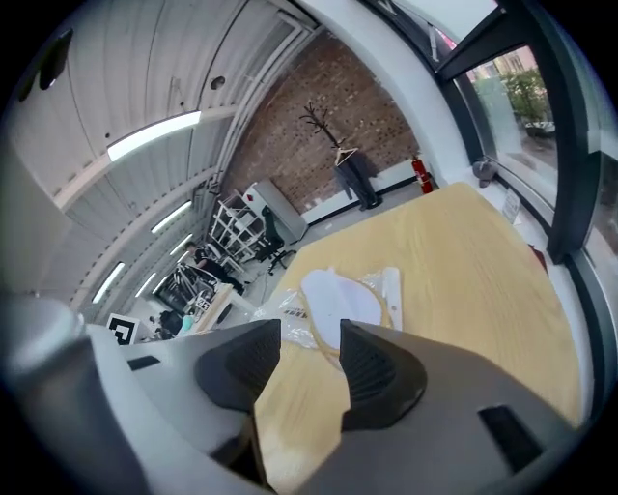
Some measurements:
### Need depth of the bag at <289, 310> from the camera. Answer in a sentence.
The distance between the lens and the bag at <289, 310> is 1.1 feet.

